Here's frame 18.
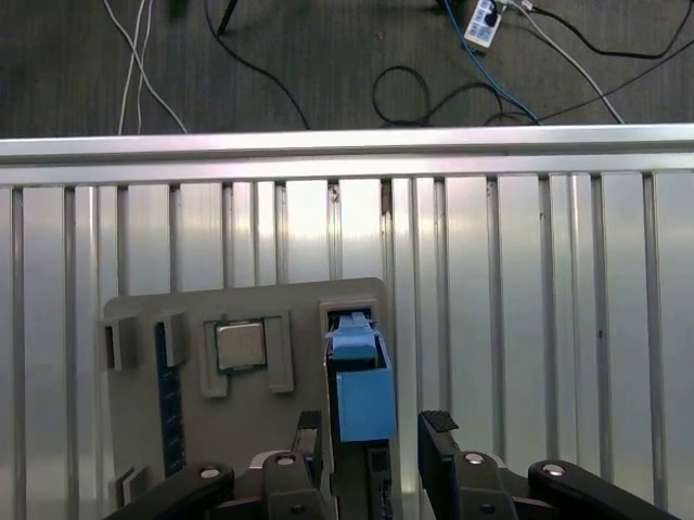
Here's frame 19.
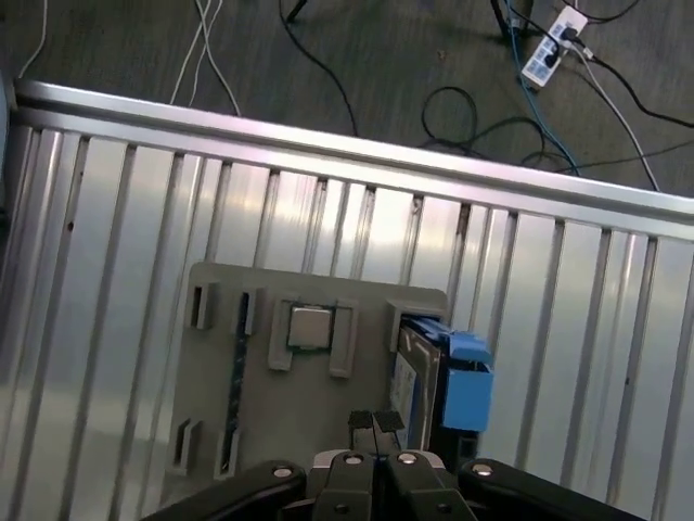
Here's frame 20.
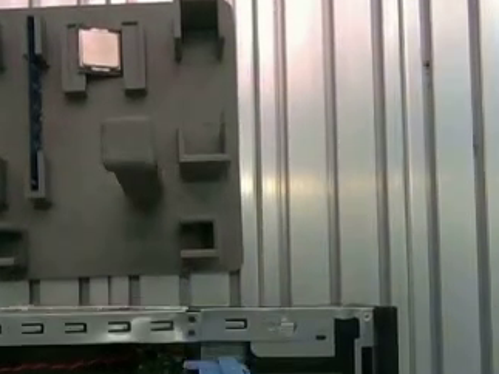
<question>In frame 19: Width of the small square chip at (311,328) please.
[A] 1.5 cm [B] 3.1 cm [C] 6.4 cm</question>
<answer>B</answer>
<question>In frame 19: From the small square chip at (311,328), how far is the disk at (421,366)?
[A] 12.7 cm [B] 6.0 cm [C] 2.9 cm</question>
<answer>A</answer>
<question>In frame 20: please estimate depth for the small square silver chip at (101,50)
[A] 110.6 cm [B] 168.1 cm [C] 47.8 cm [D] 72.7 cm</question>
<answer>C</answer>
